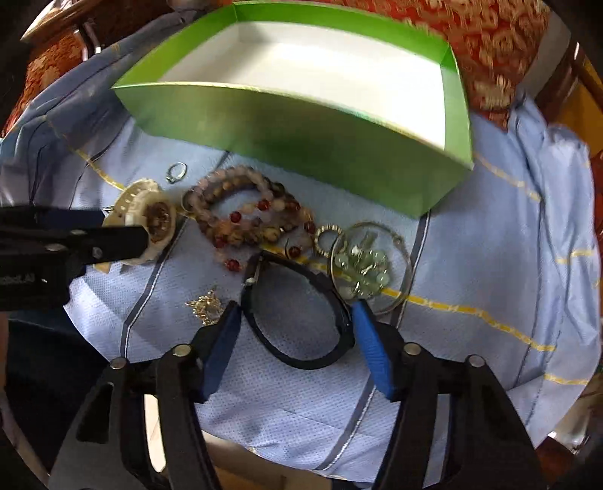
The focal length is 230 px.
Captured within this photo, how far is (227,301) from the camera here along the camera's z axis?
14.2cm

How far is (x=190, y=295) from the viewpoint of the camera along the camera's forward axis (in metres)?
0.142

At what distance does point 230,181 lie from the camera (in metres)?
0.161

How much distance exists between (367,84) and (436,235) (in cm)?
17.8

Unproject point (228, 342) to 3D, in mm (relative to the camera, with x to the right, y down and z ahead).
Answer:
(-31, 43, 93)

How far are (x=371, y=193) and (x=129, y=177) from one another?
0.215 meters

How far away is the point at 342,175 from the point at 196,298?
12.7cm

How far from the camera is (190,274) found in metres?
0.147

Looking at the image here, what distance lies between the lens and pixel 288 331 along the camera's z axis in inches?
5.37

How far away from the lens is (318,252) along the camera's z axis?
152mm

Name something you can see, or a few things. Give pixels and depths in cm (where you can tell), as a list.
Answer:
- small ring (176,171)
- green-bead bangle (365,264)
- white watch (151,218): 13.3 cm
- gold charm (205,303): 13.1 cm
- green box (282,124): 12.2 cm
- black watch (302,364): 12.7 cm

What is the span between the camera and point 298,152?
14.4 centimetres

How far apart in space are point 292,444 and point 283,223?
5.88 inches

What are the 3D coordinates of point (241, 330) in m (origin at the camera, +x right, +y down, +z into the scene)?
(-0.036, 0.054, 0.135)

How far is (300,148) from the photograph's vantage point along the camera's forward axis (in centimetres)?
13.9

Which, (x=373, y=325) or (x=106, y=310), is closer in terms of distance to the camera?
(x=373, y=325)

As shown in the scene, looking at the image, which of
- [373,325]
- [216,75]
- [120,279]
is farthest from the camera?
[216,75]

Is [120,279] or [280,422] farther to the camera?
[120,279]
